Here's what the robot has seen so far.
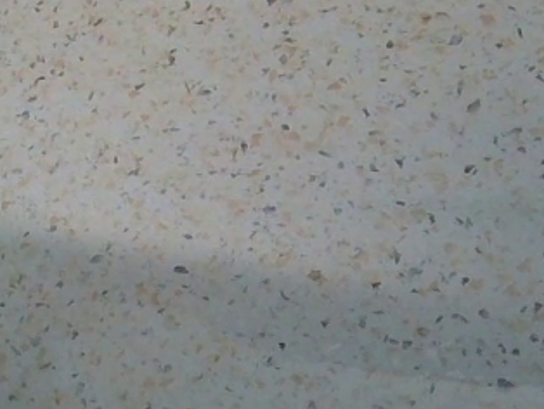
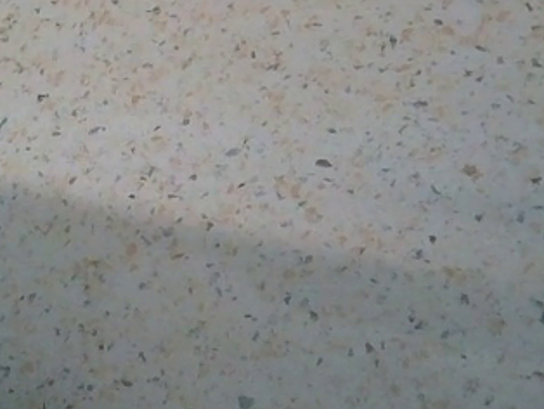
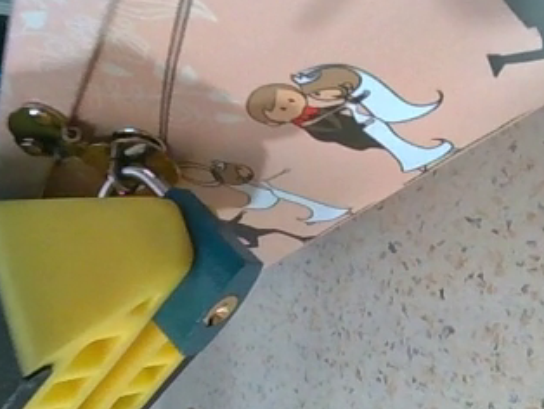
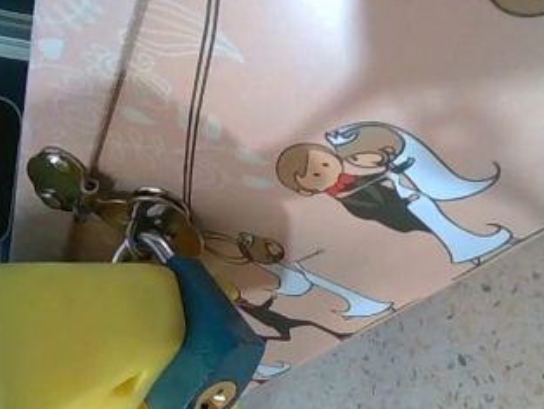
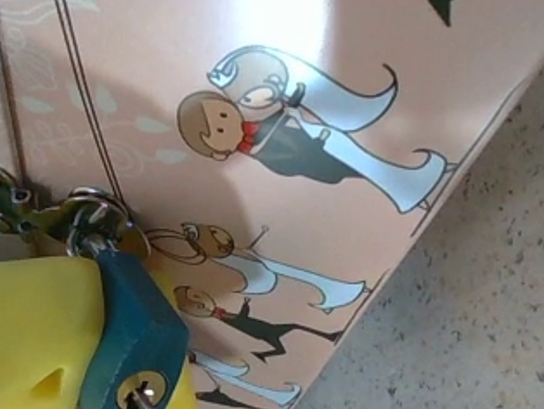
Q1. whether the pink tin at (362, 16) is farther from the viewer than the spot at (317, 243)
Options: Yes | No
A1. No

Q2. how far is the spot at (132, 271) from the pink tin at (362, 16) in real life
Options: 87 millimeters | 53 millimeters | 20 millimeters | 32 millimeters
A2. 53 millimeters

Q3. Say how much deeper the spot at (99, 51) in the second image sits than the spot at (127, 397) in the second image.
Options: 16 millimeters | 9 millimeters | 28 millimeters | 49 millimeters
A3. 49 millimeters

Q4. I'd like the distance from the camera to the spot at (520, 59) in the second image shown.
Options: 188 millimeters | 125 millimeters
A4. 188 millimeters

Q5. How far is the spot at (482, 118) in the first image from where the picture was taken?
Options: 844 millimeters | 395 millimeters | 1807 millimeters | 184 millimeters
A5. 184 millimeters

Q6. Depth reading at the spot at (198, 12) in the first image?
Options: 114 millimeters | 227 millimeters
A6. 227 millimeters

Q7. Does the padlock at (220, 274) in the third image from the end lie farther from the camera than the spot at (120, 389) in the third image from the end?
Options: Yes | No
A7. No

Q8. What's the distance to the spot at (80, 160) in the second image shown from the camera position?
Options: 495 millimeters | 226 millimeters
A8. 226 millimeters

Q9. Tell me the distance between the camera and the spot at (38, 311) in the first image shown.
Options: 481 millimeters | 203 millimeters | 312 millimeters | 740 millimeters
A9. 203 millimeters

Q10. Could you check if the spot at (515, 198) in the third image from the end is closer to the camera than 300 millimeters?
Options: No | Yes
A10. Yes

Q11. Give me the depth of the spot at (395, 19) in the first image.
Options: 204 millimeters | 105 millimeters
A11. 204 millimeters

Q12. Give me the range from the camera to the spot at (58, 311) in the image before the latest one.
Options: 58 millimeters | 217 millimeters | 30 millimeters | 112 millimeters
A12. 112 millimeters

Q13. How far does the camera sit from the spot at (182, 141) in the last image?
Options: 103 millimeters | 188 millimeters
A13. 103 millimeters

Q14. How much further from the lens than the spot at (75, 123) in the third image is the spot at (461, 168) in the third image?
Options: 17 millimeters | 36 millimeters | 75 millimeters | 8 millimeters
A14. 75 millimeters

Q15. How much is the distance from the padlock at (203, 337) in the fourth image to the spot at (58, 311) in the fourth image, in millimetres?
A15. 26 millimeters

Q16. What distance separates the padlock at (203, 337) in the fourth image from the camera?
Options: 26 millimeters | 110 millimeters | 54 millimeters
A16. 110 millimeters

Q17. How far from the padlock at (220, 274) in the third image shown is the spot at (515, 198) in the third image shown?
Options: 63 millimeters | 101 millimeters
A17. 101 millimeters

